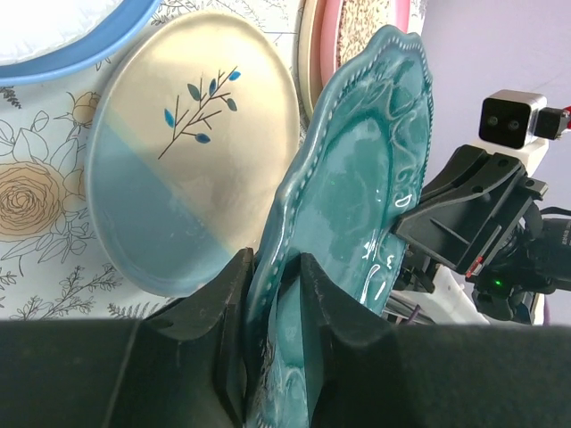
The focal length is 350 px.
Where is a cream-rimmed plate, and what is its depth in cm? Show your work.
Pixel: (194, 140)
Endpoints: (134, 282), (241, 20)
Size in pixels = sqrt((241 - 134)**2 + (282 - 20)**2) = 283 px
True size ~ 19.0 cm
Distance from the camera = focal length * true size / size in pixels = 350 * 19.0 / 283 = 23.5 cm
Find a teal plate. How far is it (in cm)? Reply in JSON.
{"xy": [355, 174], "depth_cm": 19.4}
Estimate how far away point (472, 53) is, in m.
0.602
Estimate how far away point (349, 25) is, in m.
0.345
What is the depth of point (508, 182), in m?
0.273
